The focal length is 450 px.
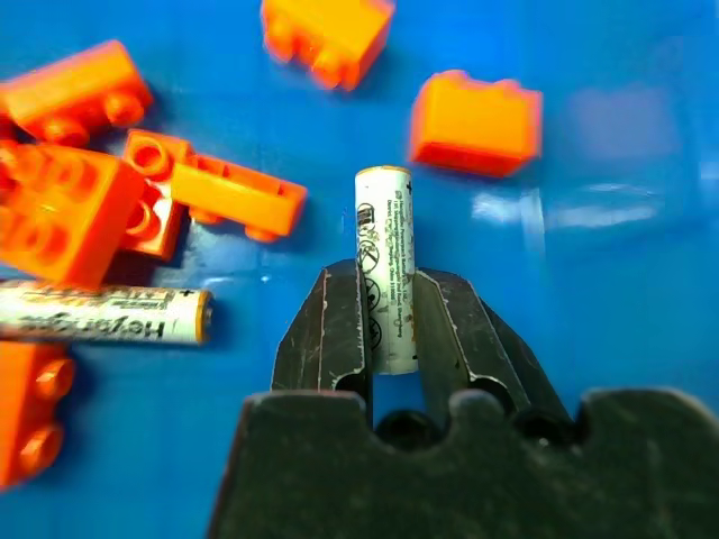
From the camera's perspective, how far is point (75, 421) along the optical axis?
10.9 centimetres

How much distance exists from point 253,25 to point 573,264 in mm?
122

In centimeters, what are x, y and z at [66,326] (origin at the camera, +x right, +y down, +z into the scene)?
(-6.7, 1.3, 10.3)

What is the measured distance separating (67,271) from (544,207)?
0.421ft

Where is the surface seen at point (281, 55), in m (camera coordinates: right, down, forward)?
(-0.022, -0.064, 0.131)

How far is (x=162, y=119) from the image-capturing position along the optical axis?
0.128 meters

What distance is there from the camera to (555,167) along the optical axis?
13.7cm

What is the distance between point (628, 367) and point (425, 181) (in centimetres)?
8.1

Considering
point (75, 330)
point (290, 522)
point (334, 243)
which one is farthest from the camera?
point (334, 243)

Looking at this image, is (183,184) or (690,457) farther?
(183,184)

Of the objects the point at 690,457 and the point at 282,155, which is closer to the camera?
the point at 690,457

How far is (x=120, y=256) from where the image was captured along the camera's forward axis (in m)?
0.119

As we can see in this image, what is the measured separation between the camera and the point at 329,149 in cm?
13.0

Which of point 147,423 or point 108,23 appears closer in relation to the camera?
point 147,423

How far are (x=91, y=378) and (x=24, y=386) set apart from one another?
0.049 feet

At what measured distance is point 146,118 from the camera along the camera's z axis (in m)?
0.128

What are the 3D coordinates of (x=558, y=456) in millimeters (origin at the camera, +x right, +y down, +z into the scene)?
(24, 22, 52)

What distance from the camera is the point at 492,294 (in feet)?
0.414

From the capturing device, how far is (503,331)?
3.07 inches

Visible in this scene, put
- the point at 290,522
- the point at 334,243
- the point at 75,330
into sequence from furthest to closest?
the point at 334,243 > the point at 75,330 > the point at 290,522

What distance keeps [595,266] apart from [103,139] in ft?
0.490

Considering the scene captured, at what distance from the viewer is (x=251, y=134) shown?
130 mm
